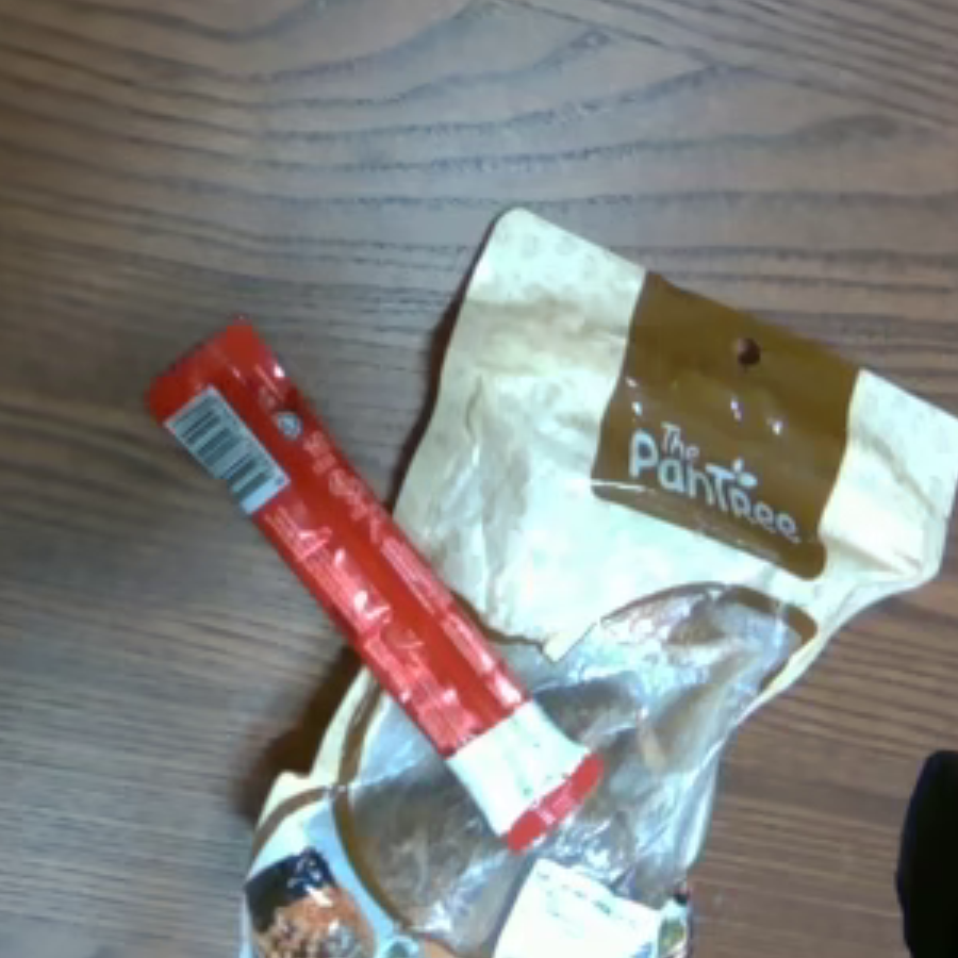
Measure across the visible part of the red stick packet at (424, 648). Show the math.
True size ≈ 15.9 cm
Opposite edges: (188, 354), (560, 817)
Apparent size = √((560 − 188)² + (817 − 354)²) = 594 px
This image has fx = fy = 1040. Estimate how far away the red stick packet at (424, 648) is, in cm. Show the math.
Depth = focal length × true size / apparent size = 1040 × 15.9 / 594 = 27.8 cm
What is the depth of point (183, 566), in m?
0.286
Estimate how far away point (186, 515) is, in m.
0.282
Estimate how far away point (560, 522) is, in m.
0.267
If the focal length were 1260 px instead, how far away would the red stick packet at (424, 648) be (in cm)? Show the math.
Depth = focal length × true size / apparent size = 1260 × 15.9 / 594 = 33.7 cm
